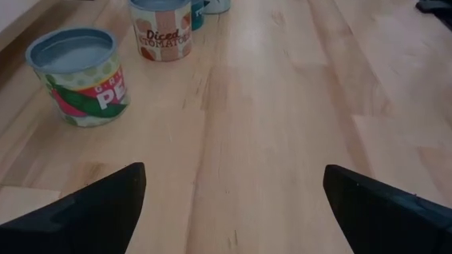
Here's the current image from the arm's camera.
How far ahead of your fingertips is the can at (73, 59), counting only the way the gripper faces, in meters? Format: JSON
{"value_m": 0.116}
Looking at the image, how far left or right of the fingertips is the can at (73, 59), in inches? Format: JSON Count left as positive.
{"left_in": 5.0}
